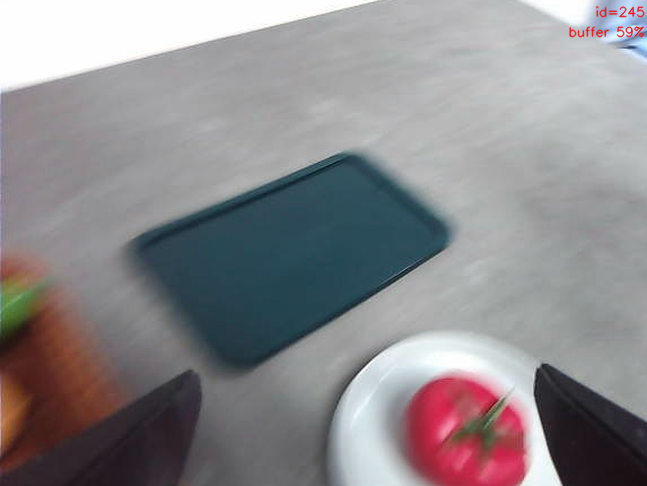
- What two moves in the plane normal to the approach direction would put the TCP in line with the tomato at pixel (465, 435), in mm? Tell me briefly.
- Shift 59 millimetres to the right and 145 millimetres down.
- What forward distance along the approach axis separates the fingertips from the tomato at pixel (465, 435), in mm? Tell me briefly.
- Roughly 157 millimetres ahead of the tips.
